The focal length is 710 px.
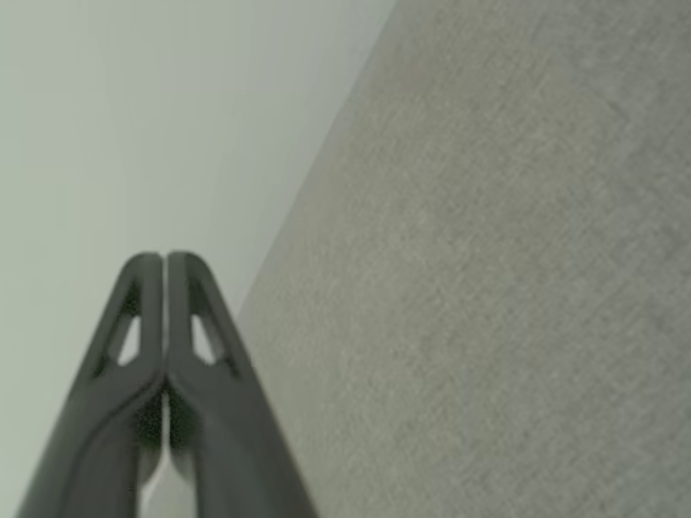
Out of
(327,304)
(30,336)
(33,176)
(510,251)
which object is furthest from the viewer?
(30,336)

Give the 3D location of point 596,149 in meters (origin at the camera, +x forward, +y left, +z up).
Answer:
(0.221, -0.068, 0.032)

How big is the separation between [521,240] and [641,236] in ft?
0.14

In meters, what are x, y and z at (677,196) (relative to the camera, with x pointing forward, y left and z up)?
(0.196, -0.079, 0.016)

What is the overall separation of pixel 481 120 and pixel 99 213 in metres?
0.50

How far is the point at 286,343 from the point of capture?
402 mm

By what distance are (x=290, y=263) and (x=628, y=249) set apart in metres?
0.25

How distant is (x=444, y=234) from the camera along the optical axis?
10.88 inches

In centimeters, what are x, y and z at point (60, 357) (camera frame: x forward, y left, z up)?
(77.3, 32.8, -11.7)

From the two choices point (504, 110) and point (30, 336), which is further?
point (30, 336)

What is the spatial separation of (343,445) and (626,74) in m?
0.18

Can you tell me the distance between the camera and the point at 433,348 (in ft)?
0.87

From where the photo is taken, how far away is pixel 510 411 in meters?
0.23

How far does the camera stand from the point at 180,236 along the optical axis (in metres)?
0.70

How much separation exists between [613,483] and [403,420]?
0.290 feet

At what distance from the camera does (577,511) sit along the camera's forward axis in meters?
0.20

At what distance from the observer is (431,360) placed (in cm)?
26.5

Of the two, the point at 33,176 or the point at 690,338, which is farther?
the point at 33,176

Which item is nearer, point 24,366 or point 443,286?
point 443,286

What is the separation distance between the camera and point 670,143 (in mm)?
200

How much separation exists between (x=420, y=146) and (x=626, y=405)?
14.5 centimetres

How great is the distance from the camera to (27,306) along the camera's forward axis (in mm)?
721

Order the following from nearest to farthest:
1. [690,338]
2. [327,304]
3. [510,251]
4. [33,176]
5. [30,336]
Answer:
[690,338], [510,251], [327,304], [33,176], [30,336]
